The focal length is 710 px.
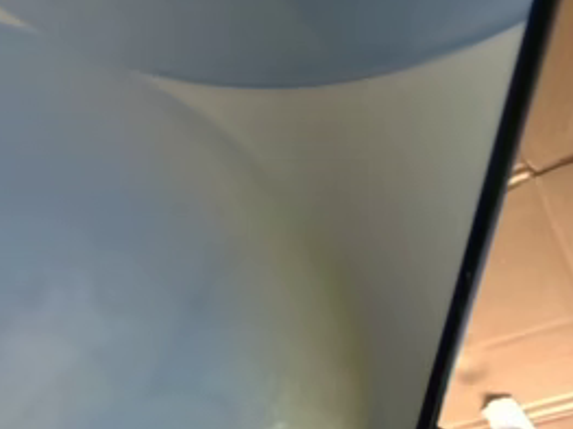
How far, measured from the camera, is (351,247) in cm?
7.4

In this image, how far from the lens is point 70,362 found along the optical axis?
76mm

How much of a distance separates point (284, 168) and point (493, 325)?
3.142 feet

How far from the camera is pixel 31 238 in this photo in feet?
0.22

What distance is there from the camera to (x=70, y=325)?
0.07 m

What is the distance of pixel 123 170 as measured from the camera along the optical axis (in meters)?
0.07

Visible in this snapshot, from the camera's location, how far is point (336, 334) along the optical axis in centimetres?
8.0

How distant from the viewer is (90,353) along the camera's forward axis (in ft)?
0.25

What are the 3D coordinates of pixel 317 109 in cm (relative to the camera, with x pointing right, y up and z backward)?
(0.2, 1.0, -6.6)

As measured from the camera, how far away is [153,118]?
0.211ft

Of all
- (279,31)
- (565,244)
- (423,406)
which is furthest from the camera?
(565,244)

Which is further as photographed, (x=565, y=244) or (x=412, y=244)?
(x=565, y=244)

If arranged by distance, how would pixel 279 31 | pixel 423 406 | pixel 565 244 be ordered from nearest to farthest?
1. pixel 279 31
2. pixel 423 406
3. pixel 565 244

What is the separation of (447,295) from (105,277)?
3.6cm

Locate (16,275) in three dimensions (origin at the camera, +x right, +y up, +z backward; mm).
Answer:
(-28, -6, -69)

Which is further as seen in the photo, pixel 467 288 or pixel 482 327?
pixel 482 327

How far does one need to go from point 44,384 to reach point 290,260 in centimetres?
3.1

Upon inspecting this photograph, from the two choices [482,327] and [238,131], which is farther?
[482,327]

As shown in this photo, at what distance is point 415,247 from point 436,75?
0.02 metres

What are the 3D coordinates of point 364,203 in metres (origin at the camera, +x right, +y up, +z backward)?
(0.007, 0.001, -0.072)

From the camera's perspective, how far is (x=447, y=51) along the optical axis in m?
0.07
